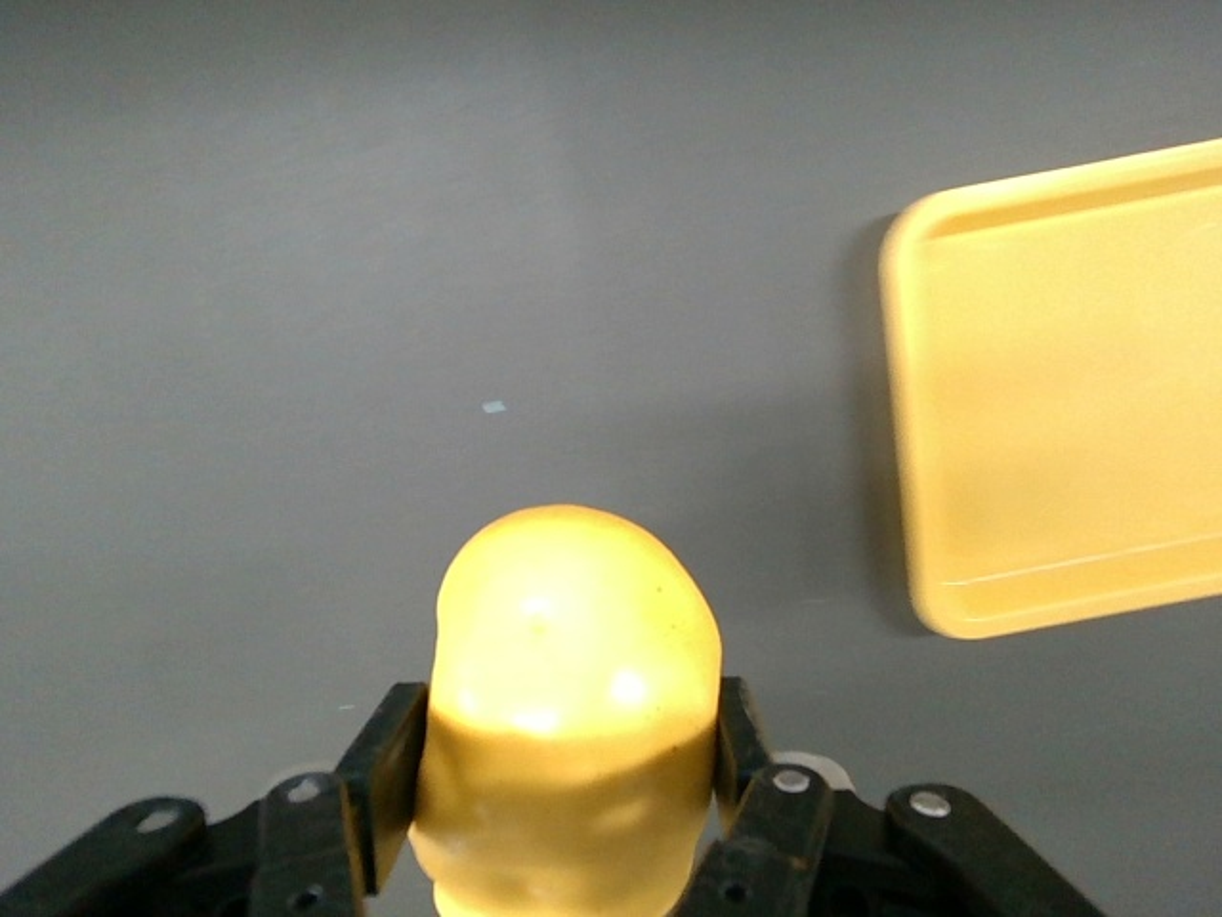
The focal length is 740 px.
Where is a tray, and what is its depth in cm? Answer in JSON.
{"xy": [1070, 402], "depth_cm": 44.3}
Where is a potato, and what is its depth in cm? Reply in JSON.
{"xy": [569, 717], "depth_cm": 13.5}
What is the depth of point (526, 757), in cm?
13.4
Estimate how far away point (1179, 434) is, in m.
0.451
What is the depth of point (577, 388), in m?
0.435
